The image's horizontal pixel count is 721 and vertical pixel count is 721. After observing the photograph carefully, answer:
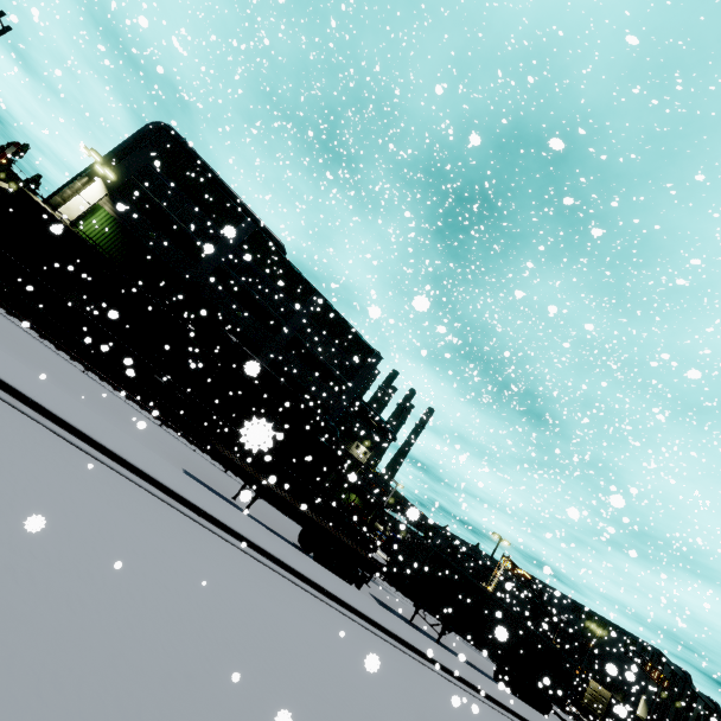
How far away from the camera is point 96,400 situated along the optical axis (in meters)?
15.7

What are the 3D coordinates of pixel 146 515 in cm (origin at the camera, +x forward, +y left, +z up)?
(822, 466, -335)

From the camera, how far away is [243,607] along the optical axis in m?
7.53

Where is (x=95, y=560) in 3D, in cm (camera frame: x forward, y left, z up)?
(544, 382, -286)

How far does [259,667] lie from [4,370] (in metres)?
9.06

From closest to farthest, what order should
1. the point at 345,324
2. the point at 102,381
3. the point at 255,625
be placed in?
1. the point at 255,625
2. the point at 102,381
3. the point at 345,324

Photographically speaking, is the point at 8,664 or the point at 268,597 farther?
the point at 268,597

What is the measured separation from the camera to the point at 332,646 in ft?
29.8

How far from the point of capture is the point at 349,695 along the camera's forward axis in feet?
24.2

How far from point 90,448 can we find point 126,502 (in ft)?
7.00

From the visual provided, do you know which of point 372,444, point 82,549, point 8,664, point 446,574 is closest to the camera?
point 8,664

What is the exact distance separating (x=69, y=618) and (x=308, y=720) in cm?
378

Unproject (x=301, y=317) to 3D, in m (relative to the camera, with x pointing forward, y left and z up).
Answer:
(32.23, 5.06, 3.73)

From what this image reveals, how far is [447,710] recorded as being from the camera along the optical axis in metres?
11.0

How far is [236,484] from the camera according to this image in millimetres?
20094

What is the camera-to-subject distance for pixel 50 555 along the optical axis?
483 centimetres

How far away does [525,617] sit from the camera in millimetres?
67616

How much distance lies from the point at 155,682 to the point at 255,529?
9.14 metres

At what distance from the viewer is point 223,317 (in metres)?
29.4

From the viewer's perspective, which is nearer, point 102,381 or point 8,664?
point 8,664

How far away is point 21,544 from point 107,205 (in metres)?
27.9

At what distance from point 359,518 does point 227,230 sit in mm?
34763

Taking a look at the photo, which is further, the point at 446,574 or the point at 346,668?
the point at 446,574
